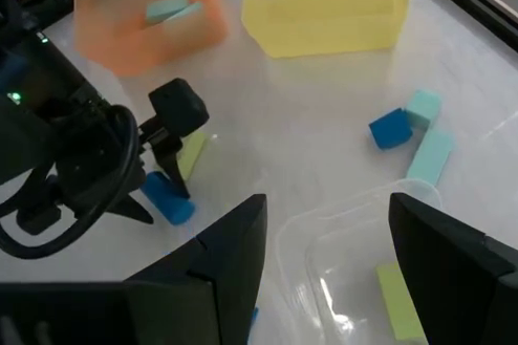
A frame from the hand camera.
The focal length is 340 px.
> Sliding the dark blue block @ (391, 128) straight sideways out of the frame, which way is the shorter trip, right or left?
right
> If the yellow-green block @ (407, 327) must end up exactly halfway across the photo, which way does it travel, left or right?
left
> Does hugging the left side of the frame give less or more clearance from the light teal block @ (437, 144) than hugging the right side?
more
